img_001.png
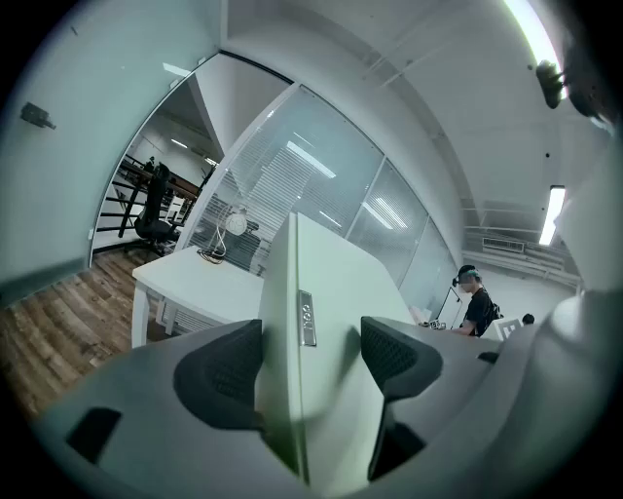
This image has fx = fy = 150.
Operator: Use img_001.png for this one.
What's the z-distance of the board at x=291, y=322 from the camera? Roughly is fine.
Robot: About 7 cm.
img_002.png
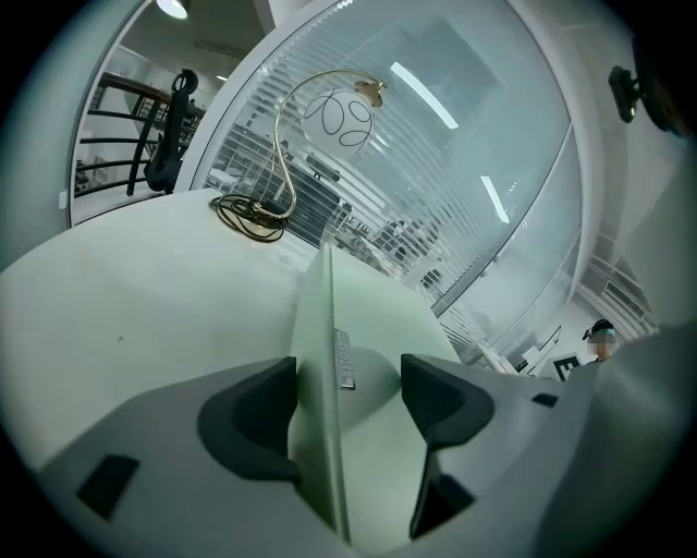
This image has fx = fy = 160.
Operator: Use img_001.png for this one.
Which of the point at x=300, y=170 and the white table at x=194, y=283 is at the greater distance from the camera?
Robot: The point at x=300, y=170, it's more distant.
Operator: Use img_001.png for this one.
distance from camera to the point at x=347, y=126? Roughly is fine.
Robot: The depth is 108 cm.
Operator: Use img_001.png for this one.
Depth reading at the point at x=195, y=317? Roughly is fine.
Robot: The camera is 36 cm from the point at x=195, y=317.
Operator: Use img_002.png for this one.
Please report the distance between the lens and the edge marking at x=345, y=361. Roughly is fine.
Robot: The depth is 8 cm.
